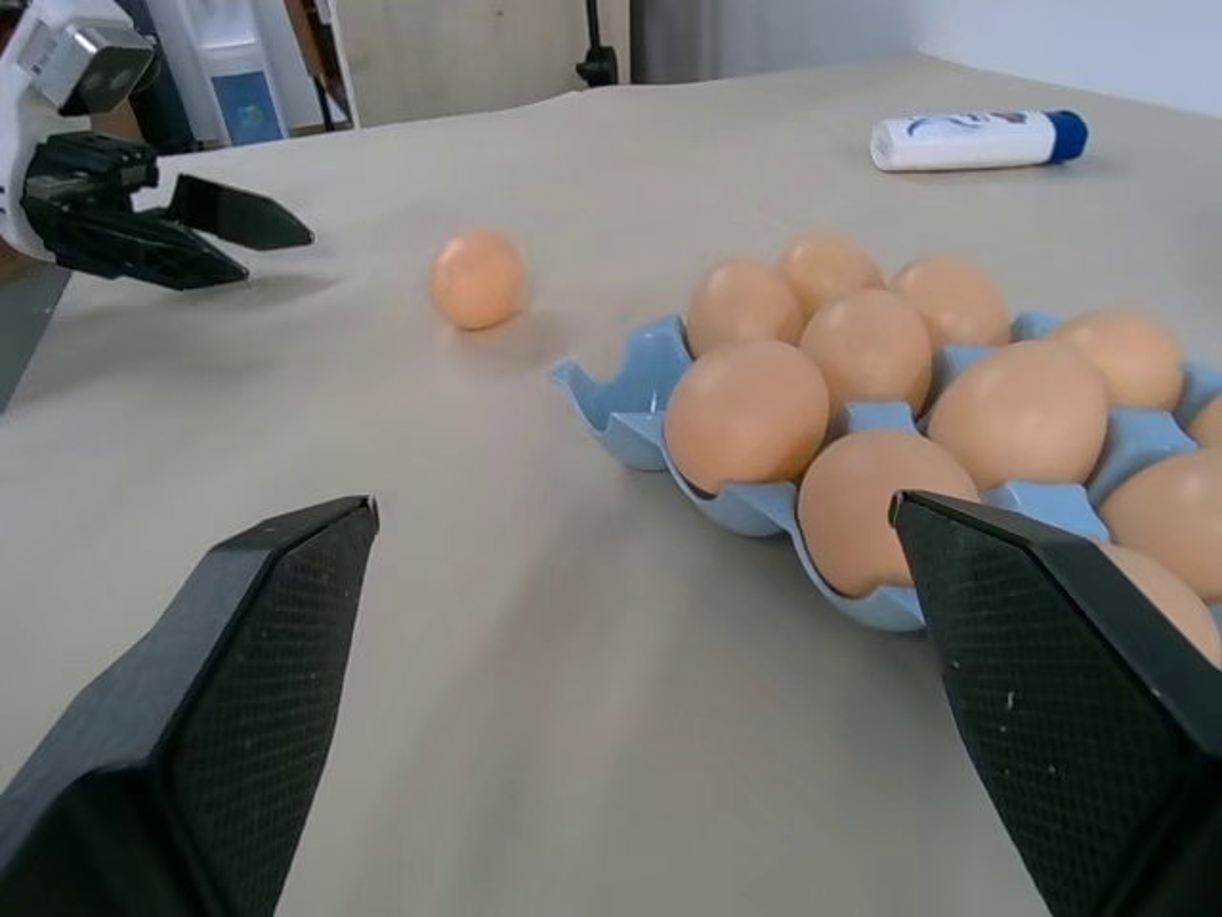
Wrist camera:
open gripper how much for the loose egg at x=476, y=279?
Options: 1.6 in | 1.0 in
1.6 in
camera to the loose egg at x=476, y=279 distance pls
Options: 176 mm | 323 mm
323 mm
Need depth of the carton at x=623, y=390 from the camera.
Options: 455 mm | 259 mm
259 mm
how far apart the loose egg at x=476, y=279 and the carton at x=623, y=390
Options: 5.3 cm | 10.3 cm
10.3 cm
